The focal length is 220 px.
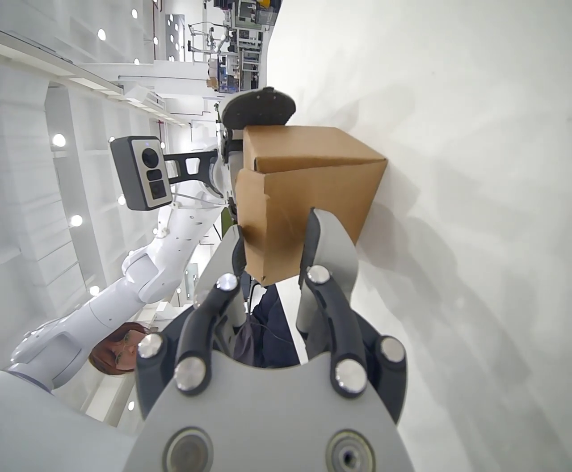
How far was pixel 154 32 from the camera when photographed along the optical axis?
5412 mm

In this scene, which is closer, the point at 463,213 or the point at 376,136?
the point at 463,213

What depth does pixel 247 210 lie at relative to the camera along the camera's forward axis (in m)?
0.13

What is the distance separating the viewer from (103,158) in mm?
4840

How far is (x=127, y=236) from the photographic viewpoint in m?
5.55

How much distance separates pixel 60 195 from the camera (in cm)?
380.4

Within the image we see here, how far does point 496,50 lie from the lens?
2.49 inches

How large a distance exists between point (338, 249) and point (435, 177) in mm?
55

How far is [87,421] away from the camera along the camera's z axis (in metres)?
0.30

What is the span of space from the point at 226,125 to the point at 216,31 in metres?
5.86

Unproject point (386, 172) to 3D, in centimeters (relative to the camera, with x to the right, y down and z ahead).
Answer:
(6.4, -3.3, 12.6)

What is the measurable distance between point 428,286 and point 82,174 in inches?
240.47

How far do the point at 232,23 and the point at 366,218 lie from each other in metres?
4.91

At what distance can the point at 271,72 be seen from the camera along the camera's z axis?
0.49 m

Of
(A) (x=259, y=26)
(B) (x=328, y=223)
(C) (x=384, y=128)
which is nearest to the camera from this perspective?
(B) (x=328, y=223)

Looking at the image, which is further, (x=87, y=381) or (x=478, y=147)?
(x=87, y=381)

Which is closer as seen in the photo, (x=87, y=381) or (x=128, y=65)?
(x=87, y=381)

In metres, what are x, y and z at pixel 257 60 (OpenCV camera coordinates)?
(-0.487, -3.507, 4.318)

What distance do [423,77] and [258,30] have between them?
185.85 inches

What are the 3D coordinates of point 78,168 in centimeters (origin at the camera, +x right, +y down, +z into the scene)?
(-422.9, -123.3, 421.1)

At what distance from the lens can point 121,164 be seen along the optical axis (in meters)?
0.19

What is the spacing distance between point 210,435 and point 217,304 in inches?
1.49

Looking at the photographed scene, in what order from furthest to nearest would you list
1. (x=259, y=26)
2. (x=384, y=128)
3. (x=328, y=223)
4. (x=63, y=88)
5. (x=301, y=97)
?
(x=63, y=88) → (x=259, y=26) → (x=301, y=97) → (x=384, y=128) → (x=328, y=223)
